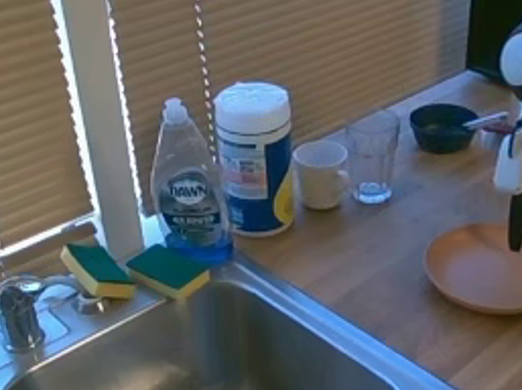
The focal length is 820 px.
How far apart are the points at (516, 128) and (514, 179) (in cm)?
6.6
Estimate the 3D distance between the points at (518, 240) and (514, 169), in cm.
13.8
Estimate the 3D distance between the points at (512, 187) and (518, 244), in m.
0.124
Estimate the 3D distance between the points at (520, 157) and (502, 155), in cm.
2.4
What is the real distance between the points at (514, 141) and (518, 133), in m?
0.015
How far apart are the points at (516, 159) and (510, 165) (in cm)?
1.1
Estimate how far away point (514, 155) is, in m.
1.058
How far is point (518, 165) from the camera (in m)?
1.056
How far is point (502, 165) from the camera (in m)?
1.067
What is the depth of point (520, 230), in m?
1.144
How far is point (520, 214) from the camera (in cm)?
113.5
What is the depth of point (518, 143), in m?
1.058
